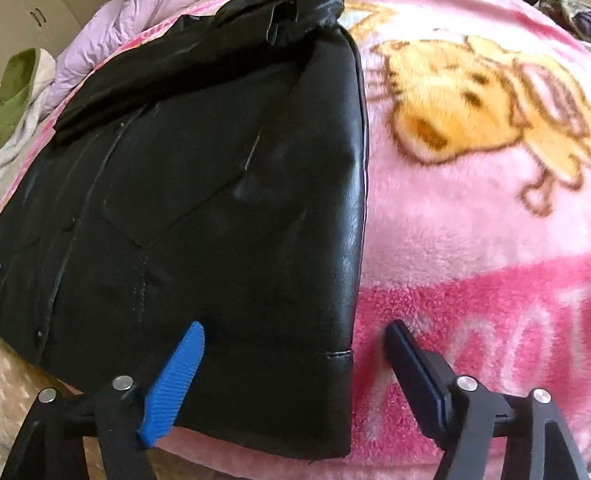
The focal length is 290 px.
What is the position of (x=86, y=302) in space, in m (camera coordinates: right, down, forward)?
(-0.128, 0.037, 0.141)

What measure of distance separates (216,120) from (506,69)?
226mm

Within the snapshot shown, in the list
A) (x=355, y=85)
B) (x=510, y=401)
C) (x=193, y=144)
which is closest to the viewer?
(x=510, y=401)

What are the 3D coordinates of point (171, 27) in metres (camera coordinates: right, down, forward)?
(-0.215, -0.374, 0.369)

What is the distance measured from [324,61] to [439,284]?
0.15 metres

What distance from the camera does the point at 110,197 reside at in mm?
175

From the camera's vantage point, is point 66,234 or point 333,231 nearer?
point 333,231

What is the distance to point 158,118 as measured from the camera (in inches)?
8.35

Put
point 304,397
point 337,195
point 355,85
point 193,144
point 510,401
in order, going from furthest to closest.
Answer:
point 193,144 → point 355,85 → point 337,195 → point 304,397 → point 510,401

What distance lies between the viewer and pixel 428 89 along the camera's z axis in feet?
0.50

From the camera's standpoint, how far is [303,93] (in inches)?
5.72

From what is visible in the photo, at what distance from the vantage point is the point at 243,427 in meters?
0.09

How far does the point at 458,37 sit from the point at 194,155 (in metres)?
0.26

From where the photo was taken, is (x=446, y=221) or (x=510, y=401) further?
(x=446, y=221)

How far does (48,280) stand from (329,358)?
218 mm

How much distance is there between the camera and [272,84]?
0.19 meters

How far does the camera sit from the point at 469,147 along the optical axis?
0.430 feet

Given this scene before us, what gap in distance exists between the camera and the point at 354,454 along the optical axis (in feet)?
0.31

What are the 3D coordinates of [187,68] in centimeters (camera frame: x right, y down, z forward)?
(-10.1, -16.3, 22.5)

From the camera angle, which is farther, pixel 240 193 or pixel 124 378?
pixel 240 193

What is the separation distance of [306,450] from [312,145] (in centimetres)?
12.8

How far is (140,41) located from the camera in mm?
525

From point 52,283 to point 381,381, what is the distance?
0.754 feet
